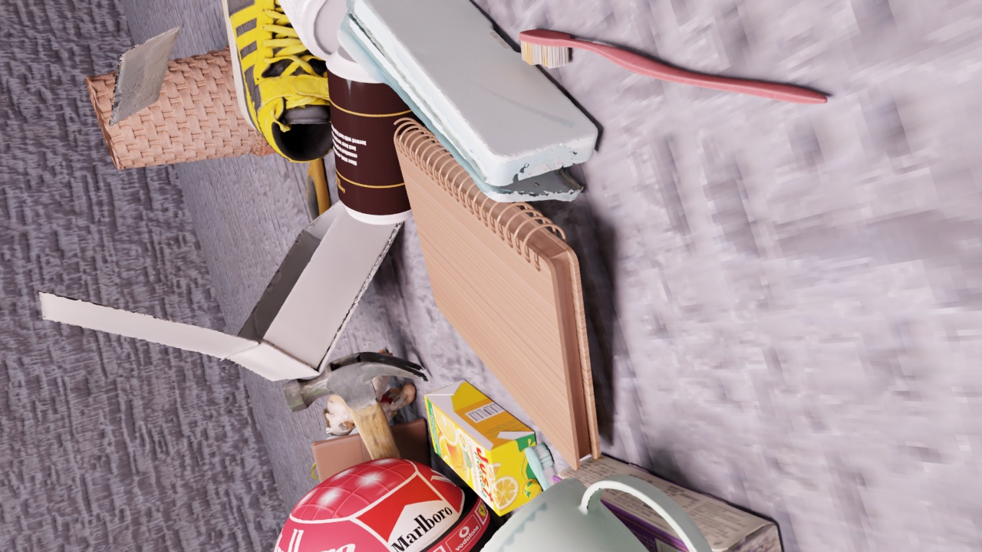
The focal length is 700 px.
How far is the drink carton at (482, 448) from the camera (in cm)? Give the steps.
Edge pixels: (432, 391), (536, 496)
Actual size across the view ≈ 12.1 cm
Apparent size = √((536 − 432)² + (496 − 391)²) = 148 px
Depth = focal length × actual size / apparent size = 700 × 12.1 / 148 = 57.2 cm
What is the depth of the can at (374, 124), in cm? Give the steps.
Edge pixels: (343, 48), (355, 218)
Actual size across the view ≈ 13.0 cm
Apparent size = √((355 − 343)² + (218 − 48)²) = 170 px
Depth = focal length × actual size / apparent size = 700 × 13.0 / 170 = 53.5 cm
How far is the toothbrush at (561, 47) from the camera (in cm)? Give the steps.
Edge pixels: (522, 50), (826, 95)
Actual size across the view ≈ 13.8 cm
Apparent size = √((826 − 522)² + (95 − 50)²) = 307 px
Depth = focal length × actual size / apparent size = 700 × 13.8 / 307 = 31.5 cm
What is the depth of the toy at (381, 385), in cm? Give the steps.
Edge pixels: (389, 351), (328, 436)
Actual size across the view ≈ 11.5 cm
Apparent size = √((389 − 328)² + (436 − 351)²) = 105 px
Depth = focal length × actual size / apparent size = 700 × 11.5 / 105 = 76.7 cm
